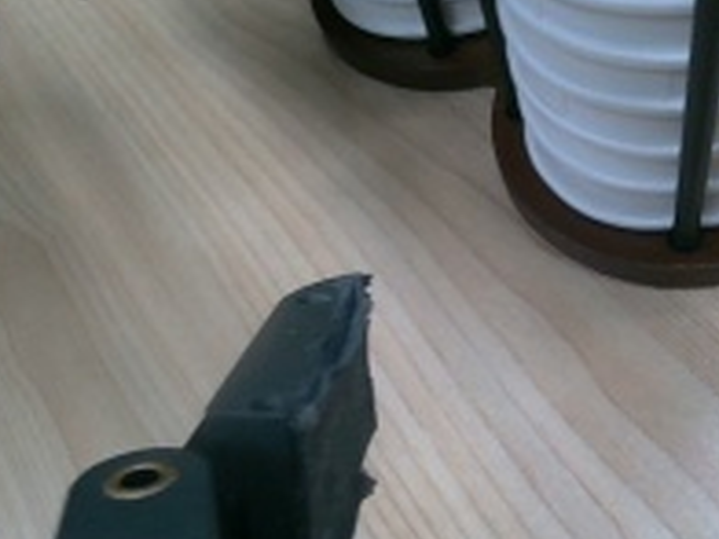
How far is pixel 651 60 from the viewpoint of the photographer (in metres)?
0.14

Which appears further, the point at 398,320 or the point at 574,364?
the point at 398,320

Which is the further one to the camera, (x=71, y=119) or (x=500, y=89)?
(x=71, y=119)

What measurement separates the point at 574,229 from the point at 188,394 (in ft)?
0.38

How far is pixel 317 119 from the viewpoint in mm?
270

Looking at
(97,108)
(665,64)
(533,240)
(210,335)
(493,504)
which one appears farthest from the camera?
(97,108)

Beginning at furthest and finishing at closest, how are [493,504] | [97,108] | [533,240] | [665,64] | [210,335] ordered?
[97,108] > [210,335] > [533,240] > [493,504] > [665,64]

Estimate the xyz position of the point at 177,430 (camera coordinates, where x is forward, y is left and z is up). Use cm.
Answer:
(22.6, 4.8, -4.4)

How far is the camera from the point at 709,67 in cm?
13.1

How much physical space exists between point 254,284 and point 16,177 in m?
0.11

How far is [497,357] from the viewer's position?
204 mm

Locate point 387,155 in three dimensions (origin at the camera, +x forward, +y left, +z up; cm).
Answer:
(25.1, -1.0, 3.5)

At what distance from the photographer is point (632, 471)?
0.581ft

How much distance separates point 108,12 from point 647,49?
25.2 cm

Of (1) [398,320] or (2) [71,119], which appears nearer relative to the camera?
(1) [398,320]

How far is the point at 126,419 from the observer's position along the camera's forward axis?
234 millimetres

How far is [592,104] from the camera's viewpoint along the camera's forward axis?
0.16 meters

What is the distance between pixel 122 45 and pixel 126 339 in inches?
5.15

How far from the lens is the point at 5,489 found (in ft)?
0.77

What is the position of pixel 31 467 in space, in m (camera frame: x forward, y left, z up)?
(0.236, 0.089, -0.055)

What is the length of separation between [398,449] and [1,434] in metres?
0.12

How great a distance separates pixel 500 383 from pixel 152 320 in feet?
0.36

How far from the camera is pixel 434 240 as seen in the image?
229 millimetres
